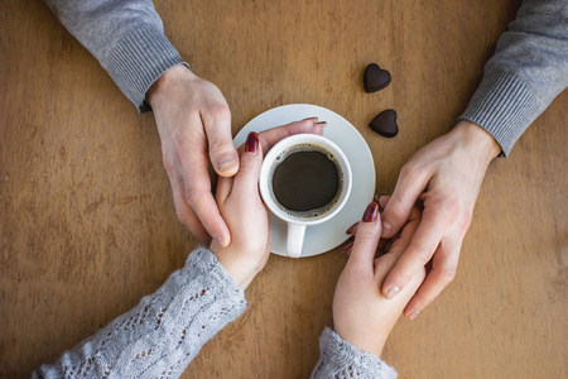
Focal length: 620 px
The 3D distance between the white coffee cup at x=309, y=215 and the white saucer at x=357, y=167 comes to 7 cm.
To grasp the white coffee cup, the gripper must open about 8 cm.
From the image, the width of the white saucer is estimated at 14 cm.
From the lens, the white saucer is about 60 cm away.
